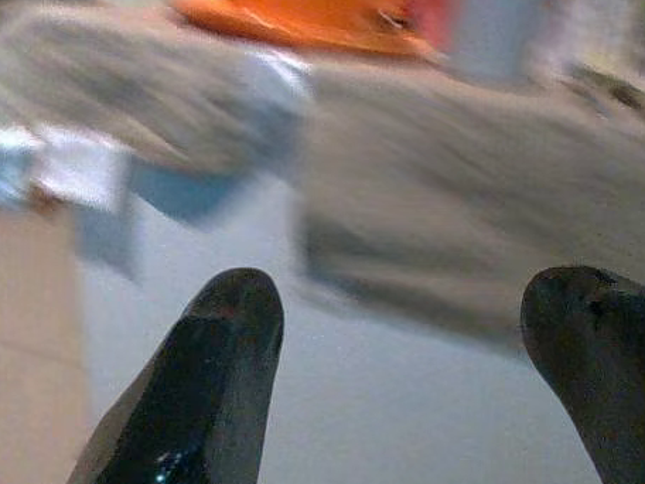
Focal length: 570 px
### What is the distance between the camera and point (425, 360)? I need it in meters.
0.496 meters.

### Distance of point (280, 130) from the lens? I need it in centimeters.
43.8 centimeters.

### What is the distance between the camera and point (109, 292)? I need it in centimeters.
57.5 centimeters.

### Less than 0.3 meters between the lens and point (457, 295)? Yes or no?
No.

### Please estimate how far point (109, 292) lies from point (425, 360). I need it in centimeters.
31.3 centimeters.

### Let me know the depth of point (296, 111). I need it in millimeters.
424 millimeters.

